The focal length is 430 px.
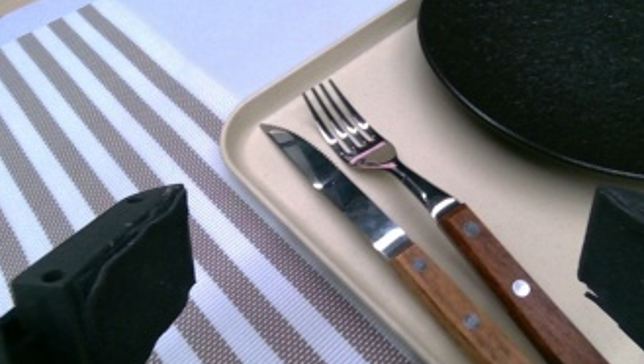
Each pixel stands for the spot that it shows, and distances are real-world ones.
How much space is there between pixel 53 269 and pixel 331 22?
0.830ft

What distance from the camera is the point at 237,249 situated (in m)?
0.19

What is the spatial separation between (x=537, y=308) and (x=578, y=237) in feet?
0.15

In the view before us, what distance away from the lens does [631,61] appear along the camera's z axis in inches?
8.51

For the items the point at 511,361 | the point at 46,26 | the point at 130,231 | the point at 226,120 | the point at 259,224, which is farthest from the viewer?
the point at 46,26

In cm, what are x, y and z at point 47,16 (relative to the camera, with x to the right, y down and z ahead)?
(-20.0, -12.1, 33.2)

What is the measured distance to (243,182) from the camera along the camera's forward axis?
7.73 inches

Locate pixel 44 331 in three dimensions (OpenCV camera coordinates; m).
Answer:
(-0.040, 0.022, 0.063)

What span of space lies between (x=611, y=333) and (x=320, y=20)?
0.793 feet

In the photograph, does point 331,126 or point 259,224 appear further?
point 331,126

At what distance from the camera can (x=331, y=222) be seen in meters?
0.19

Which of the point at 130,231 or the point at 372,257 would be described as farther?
the point at 372,257

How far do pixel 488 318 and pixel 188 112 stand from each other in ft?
0.63

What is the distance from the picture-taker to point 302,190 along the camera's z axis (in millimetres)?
202

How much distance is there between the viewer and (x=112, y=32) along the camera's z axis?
30.9cm

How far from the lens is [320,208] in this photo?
7.65 inches

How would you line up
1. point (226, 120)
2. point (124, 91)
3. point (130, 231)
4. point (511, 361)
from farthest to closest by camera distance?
1. point (124, 91)
2. point (226, 120)
3. point (511, 361)
4. point (130, 231)

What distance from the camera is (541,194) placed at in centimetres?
18.3

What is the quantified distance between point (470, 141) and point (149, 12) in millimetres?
247

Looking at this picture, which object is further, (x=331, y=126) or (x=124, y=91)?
(x=124, y=91)

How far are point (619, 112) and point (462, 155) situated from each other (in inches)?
3.08

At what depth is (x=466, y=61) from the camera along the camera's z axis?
0.22 meters

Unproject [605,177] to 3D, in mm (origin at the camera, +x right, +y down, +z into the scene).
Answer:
(130, -2, 184)
